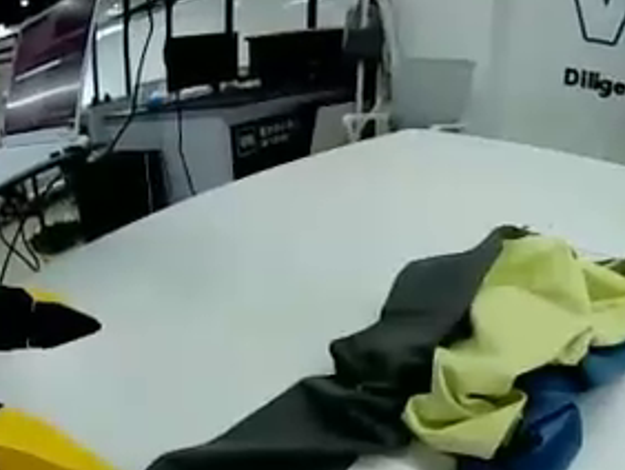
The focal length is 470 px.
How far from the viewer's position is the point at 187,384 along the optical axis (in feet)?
1.062

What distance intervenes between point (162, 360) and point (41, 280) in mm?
332

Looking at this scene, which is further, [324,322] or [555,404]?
[324,322]

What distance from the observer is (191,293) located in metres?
0.473

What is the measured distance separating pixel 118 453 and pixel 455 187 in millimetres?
724

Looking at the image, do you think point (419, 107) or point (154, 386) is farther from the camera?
point (419, 107)

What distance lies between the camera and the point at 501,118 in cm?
231.3

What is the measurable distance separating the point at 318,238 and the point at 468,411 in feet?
1.246

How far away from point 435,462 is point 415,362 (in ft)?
0.208

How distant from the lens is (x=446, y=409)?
0.785 feet

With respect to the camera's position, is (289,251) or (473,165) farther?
(473,165)

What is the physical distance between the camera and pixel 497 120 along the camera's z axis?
2.326 m

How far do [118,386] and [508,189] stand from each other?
28.66 inches

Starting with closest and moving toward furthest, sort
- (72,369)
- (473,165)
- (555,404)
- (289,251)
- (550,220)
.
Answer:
(555,404) < (72,369) < (289,251) < (550,220) < (473,165)

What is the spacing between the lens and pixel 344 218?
2.185 ft

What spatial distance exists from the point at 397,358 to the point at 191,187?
7.247 ft

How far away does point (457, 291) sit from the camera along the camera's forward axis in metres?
0.307

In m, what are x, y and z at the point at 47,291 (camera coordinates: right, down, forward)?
(-0.339, 0.051, 0.524)

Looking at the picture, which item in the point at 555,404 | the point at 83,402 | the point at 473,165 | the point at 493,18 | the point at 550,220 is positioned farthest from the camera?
the point at 493,18

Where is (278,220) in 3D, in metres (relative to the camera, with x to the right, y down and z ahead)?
(-0.050, -0.021, 0.677)

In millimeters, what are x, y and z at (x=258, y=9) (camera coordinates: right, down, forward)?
(-556, -1954, 3732)

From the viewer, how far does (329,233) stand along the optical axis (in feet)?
1.991

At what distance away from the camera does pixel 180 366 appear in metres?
0.347
